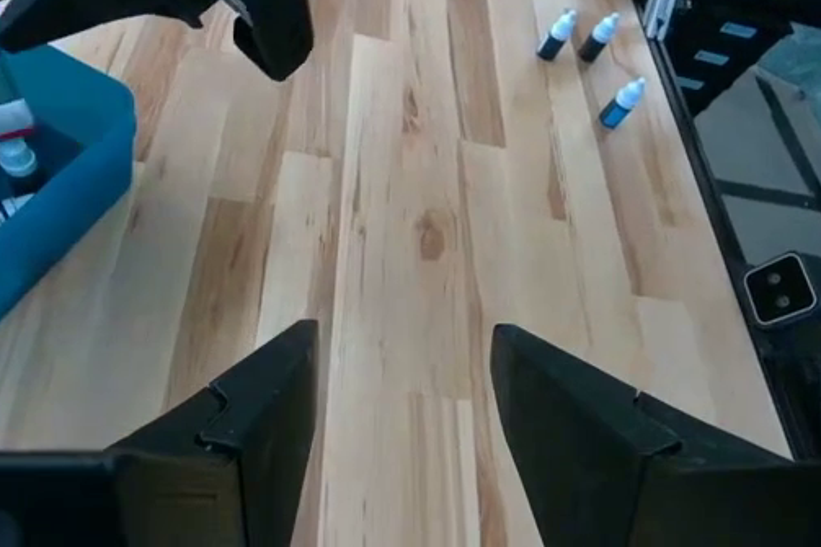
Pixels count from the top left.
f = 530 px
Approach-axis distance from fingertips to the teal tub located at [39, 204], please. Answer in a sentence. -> Counting only the direction the gripper points, the teal tub located at [39, 204] is ahead of the jaw tips by 15.6 cm.
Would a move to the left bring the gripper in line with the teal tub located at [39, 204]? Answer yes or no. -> yes
